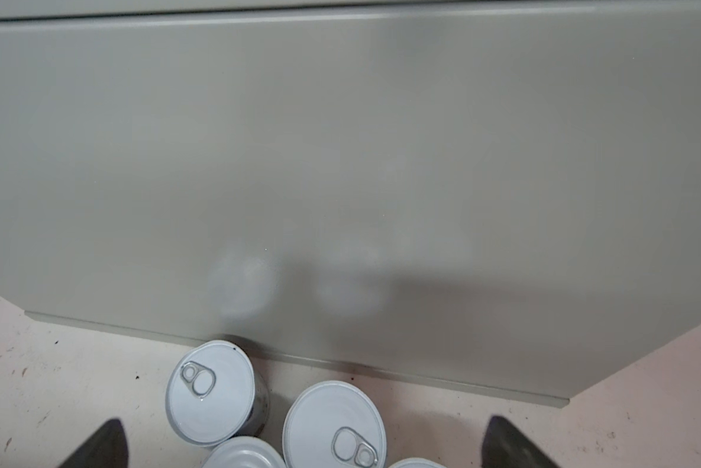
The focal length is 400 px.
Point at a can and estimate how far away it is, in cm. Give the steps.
Pixel: (335, 439)
Endpoints: (283, 442), (386, 442)
Size in pixels = 386 - 283 = 103 px
Physical size ≈ 7.5 cm
Distance from the camera = focal length × physical size / size in pixels = 400 × 7.5 / 103 = 29.1 cm
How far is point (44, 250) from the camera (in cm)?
28.2
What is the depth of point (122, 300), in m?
0.336
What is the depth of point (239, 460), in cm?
29.1
